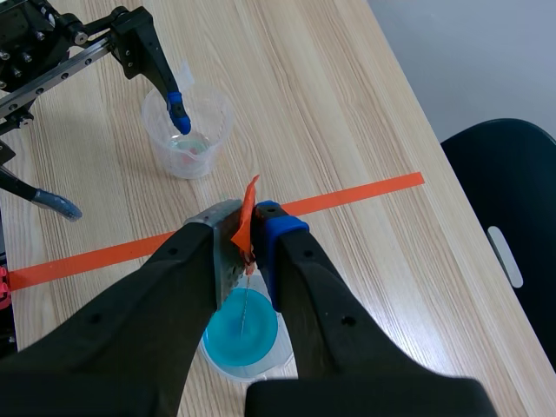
How far is point (509, 302) from where the picture was taken?
A. 50 centimeters B. 23 centimeters
A
Note to self: check how much farther point (384, 141) is from the camera than point (67, 103).
A. 3 centimeters B. 11 centimeters C. 6 centimeters
B
what is distance of point (18, 267) to the camera
A. 21 centimeters B. 35 centimeters C. 56 centimeters
B
Seen from the camera, which is farther off, point (201, 202) or point (459, 90)?
A. point (201, 202) B. point (459, 90)
B
Guess how far point (485, 221) is from the lens.
A. 60 centimeters B. 38 centimeters
A
Estimate, in the real 3D scene, the distance from point (459, 90) to point (384, 141).
A. 43 centimeters B. 64 centimeters C. 95 centimeters
B
I need the actual distance from point (485, 221) to point (201, 202), not the on-screen one.
A. 50 centimeters B. 70 centimeters
A
